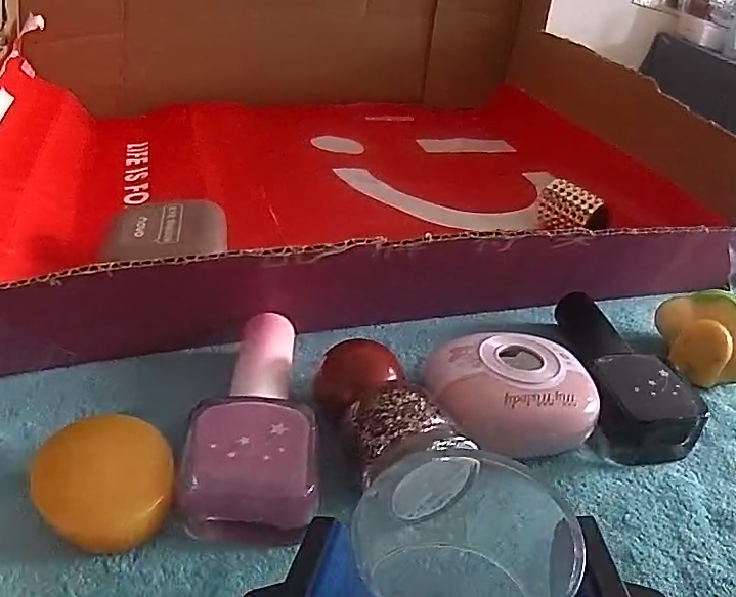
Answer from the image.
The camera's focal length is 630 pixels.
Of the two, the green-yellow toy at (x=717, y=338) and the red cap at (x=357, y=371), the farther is the green-yellow toy.
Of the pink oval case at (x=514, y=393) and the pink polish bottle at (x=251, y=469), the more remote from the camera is the pink oval case.
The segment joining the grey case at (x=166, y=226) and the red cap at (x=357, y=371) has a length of one hundred three millimetres.
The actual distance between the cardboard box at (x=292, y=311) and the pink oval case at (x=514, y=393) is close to seventy-eight millimetres.
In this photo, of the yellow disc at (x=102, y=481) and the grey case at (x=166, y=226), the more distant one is the grey case.
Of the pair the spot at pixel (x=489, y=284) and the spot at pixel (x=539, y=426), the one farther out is the spot at pixel (x=489, y=284).
